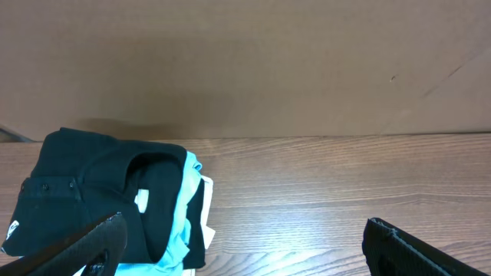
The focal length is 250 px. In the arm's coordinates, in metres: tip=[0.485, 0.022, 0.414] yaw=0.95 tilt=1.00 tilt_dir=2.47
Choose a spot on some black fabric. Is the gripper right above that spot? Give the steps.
Black fabric: at (94, 168)
Where the gripper would land: (227, 275)
Gap right in the image ≈ -0.186 m
Gap up in the image ≈ 0.116 m
Image right, in the arm's axes = (cos(yaw), sin(yaw)) = (cos(0.95), sin(0.95)) = (0.582, 0.813)
Image up, in the arm's axes = (-sin(yaw), cos(yaw)) = (-0.813, 0.582)
Move = gap right × image right + gap up × image up = -0.186 × (0.582, 0.813) + 0.116 × (-0.813, 0.582) = (-0.203, -0.084) m
Goal = tip + move = (0.485, 0.022) + (-0.203, -0.084) = (0.282, -0.062) m
Distance to move = √((-0.203)² + (-0.084)²) = 0.220 m
Lined up (within 0.02 m)? 0.220 ≥ 0.02, so no
